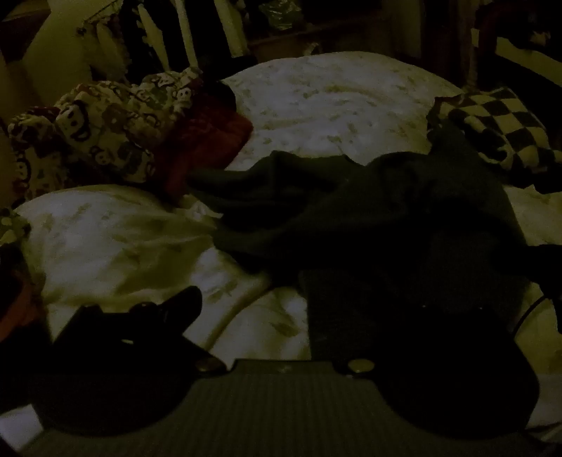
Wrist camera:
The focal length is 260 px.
Please determine how far apart the dark garment at [368, 218] and the surface at [316, 69] are. Use m.
Answer: About 0.761 m.
